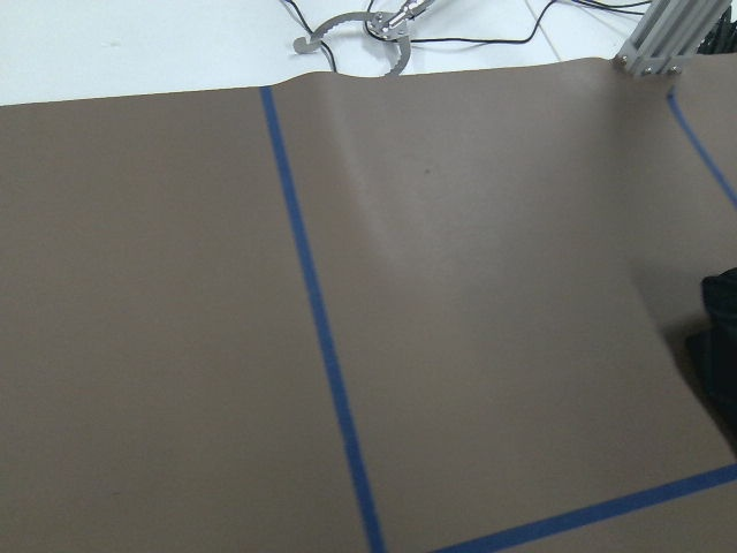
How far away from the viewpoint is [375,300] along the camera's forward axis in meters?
0.395

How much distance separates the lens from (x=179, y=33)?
650 millimetres

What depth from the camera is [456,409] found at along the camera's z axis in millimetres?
364

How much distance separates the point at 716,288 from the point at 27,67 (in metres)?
0.720

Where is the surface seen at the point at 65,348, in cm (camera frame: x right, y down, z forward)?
(-20.1, 4.5, 35.3)

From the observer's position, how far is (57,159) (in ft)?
1.380

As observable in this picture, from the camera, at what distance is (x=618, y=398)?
0.381 metres

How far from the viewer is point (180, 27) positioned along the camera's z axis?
65.6 centimetres

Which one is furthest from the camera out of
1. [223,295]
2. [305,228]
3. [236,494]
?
[305,228]

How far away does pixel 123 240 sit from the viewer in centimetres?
39.4

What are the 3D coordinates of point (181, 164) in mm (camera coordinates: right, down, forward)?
(-151, -93, 432)

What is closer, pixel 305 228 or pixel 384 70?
pixel 305 228

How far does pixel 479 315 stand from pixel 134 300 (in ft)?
0.814

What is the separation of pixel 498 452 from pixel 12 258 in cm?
36.2

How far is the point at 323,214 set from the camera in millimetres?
425

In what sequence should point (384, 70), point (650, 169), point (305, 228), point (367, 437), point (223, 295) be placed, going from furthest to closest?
point (384, 70) → point (650, 169) → point (305, 228) → point (223, 295) → point (367, 437)

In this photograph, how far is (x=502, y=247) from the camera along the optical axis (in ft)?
1.412

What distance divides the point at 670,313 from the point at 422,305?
198 mm

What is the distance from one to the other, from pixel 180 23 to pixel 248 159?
0.334 meters

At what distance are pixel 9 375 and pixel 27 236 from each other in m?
0.104

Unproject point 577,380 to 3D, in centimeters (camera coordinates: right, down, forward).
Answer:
(14.9, 7.2, 38.4)

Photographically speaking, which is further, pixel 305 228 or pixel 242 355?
pixel 305 228

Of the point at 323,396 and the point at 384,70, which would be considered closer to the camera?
the point at 323,396
